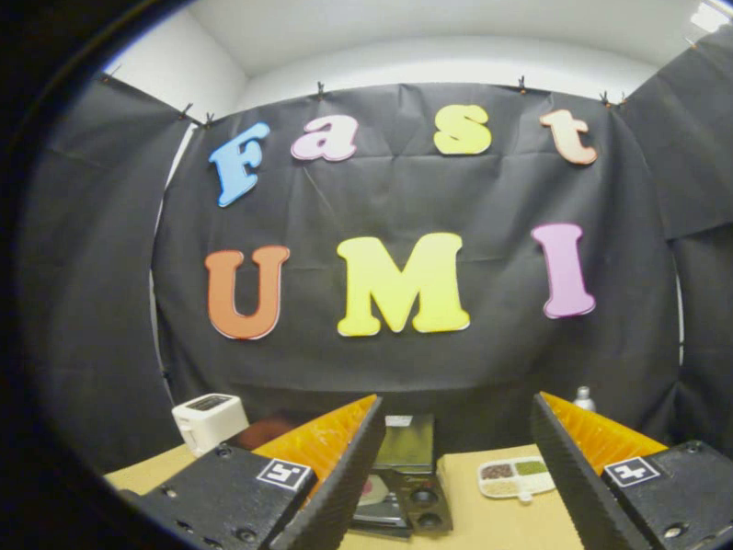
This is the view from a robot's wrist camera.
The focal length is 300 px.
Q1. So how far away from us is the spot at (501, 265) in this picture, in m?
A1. 0.749 metres

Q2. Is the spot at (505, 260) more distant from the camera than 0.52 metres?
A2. Yes

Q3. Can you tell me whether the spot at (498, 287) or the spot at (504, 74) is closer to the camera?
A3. The spot at (498, 287)

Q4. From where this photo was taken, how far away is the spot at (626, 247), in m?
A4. 0.653 metres

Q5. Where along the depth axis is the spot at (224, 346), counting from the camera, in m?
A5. 0.861 metres

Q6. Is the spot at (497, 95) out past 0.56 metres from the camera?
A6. Yes

